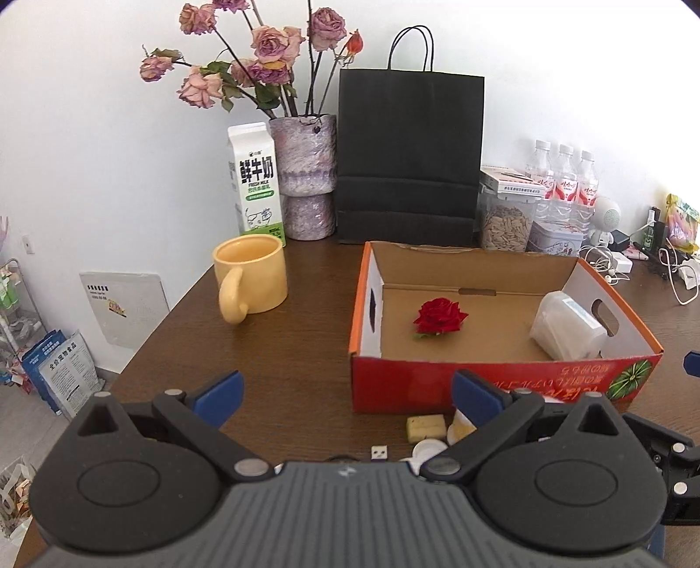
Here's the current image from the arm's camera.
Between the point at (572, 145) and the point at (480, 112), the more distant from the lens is the point at (572, 145).
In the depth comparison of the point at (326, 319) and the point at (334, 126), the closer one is the point at (326, 319).
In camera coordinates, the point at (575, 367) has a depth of 0.224 meters.
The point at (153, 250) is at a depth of 0.811 meters.
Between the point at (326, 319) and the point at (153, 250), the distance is 0.684 meters.
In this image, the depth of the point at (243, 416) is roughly 0.274 meters.
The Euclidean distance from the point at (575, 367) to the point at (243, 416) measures 0.297 meters.
